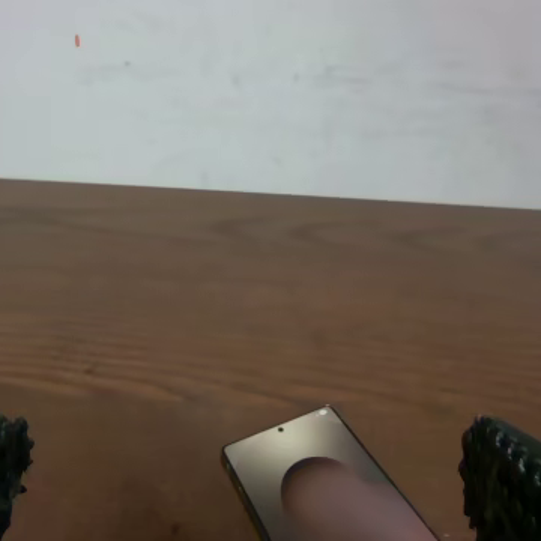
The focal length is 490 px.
- In this wrist-cam shot, should you move up or down to point straight at the phone near <319, 493>?
= down
- Quick one: lateral offset from the jaws to the phone near <319, 493> (m)?
= right 0.038
- How far away along the pointing direction is the phone near <319, 493> from the gripper fingertips (m)?
= 0.108
